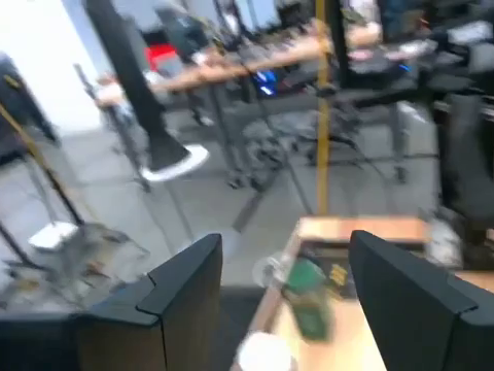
Set the gripper width for the green lid: how wide is it? Round it. Say it as you would aloud.
Answer: four centimetres
How far does the green lid lie from the point of view of this shot? Round it. Say it as you would aloud.
Answer: forty centimetres
